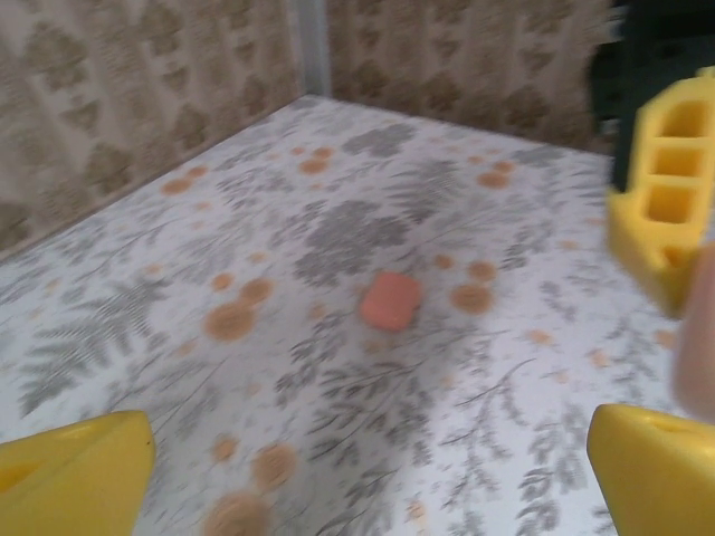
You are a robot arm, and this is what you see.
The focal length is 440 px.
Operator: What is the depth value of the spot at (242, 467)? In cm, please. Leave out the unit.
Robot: 29.2
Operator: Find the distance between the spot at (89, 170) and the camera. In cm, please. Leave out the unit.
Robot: 54.5
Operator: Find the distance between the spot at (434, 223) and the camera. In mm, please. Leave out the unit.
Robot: 491
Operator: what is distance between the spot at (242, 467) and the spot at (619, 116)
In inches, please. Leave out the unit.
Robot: 11.4
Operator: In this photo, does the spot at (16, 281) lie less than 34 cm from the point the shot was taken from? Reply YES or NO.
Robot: NO
